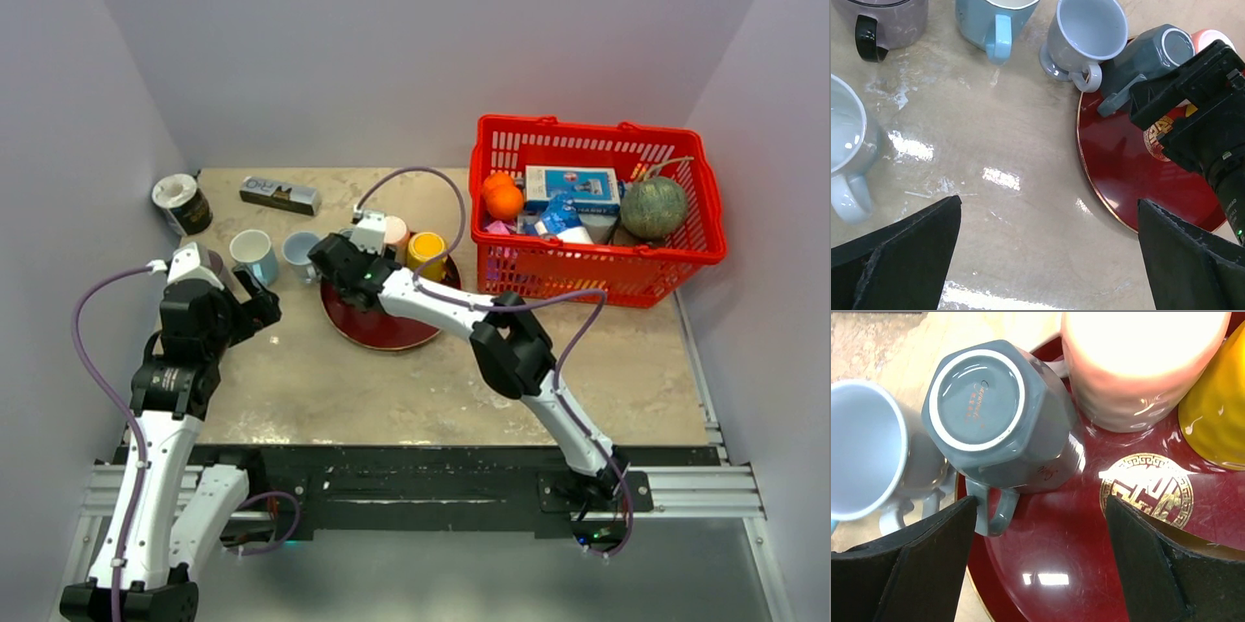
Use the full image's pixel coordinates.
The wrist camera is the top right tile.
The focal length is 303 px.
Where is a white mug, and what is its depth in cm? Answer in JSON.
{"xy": [835, 140], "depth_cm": 29.6}
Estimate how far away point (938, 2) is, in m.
0.357
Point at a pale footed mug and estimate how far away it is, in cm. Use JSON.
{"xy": [1086, 28], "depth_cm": 35.7}
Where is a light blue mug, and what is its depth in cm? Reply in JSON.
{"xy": [997, 1], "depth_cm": 27.8}
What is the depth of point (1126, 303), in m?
0.389
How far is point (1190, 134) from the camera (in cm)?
26.8
